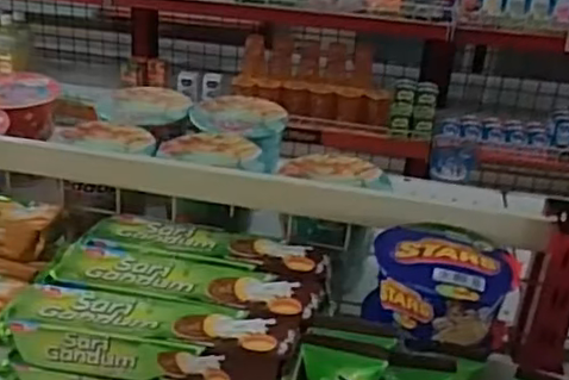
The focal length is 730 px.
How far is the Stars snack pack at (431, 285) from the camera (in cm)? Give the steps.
Edges: (376, 285), (519, 285)
Actual span ≈ 11.3 cm
Span in pixels = 519 - 376 = 143 px
Distance = focal length * actual span / span in pixels = 730 * 11.3 / 143 = 57.7 cm
